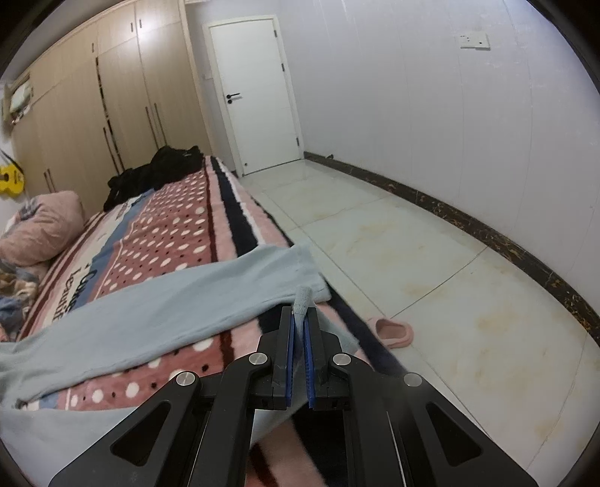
Please report the distance between the lens and the dotted blanket near (169, 225).
=> 464 mm, roughly.
I want the one farther from the camera, point (257, 132) or the pink slipper near (390, 332).
=> It's point (257, 132).
Relative to point (202, 420), how far back does point (476, 340) sit?
=> Around 518 mm deeper.
Tell me how far into the scene point (339, 151) sits, measured from the camera.
=> Around 2041 mm.
Is it more than 5000 mm from the camera to point (286, 175)?
=> no
Can you tell how far point (324, 263) is from the camera?
=> That's 1097 mm.
